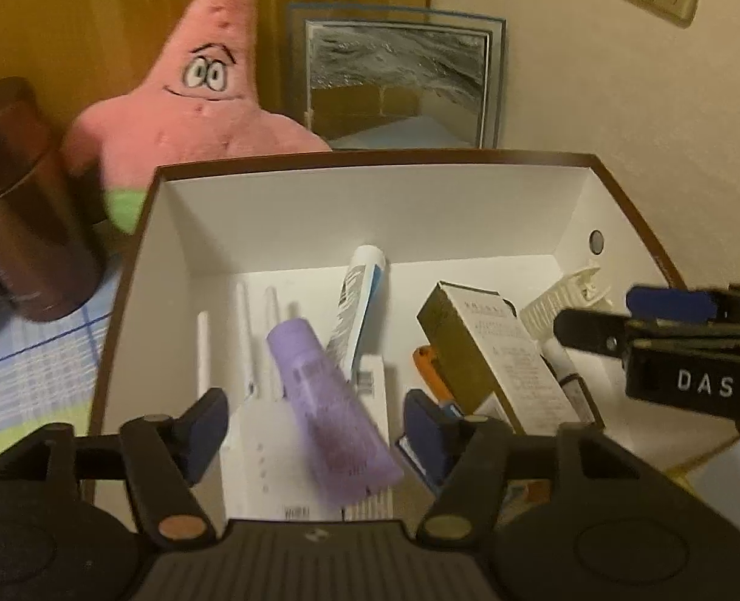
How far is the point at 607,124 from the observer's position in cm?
36.2

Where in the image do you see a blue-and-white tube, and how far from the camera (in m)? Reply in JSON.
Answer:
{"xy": [359, 302], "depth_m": 0.314}

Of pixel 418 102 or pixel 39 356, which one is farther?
pixel 418 102

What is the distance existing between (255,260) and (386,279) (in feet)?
0.36

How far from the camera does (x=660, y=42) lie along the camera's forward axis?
0.27m

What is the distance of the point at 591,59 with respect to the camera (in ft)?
1.12

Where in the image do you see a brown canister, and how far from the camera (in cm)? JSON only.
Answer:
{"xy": [6, 200], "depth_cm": 24.0}

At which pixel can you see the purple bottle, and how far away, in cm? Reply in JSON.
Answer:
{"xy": [328, 406], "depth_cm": 24.1}

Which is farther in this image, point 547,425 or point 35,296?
point 35,296

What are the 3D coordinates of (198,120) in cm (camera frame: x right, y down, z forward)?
(-12.3, -13.2, 29.7)

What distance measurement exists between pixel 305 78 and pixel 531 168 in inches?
9.06

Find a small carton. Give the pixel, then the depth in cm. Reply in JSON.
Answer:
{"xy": [493, 358], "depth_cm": 26.6}

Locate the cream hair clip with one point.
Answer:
(565, 297)

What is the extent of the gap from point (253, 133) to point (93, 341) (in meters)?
0.21

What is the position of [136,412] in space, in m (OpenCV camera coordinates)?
(-0.119, 0.059, 0.207)

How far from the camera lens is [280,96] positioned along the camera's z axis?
0.43 metres

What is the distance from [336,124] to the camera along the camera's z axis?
16.97 inches

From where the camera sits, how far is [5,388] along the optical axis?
28.0 cm

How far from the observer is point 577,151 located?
1.331ft

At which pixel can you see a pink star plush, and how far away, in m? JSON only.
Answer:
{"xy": [206, 107], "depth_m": 0.302}

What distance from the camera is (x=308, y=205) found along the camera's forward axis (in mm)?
324

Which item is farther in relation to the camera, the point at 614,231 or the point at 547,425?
the point at 614,231

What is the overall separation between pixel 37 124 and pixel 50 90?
0.07 m
